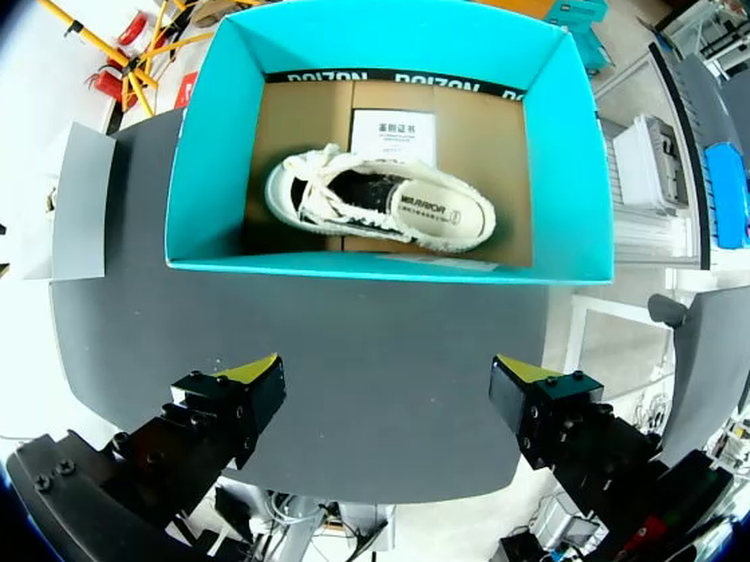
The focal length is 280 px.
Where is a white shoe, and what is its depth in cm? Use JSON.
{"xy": [327, 192], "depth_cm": 25.9}
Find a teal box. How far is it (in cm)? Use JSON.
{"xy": [268, 42], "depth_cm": 25.0}
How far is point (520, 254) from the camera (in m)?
0.34
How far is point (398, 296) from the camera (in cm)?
34.8
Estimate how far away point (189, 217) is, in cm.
22.1
